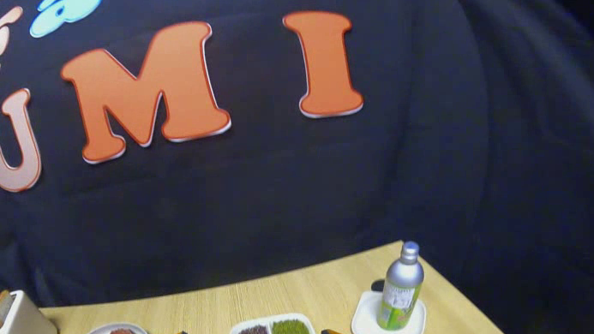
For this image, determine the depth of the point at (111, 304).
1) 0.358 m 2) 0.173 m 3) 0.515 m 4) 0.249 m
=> 3
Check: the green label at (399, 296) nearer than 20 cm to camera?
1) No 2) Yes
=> 1
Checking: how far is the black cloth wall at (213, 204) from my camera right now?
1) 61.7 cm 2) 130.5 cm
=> 1
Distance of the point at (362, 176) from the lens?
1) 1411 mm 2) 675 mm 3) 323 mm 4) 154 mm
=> 2
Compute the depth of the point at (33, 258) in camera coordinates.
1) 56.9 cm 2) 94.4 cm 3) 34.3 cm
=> 1
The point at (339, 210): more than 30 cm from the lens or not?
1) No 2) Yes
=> 2
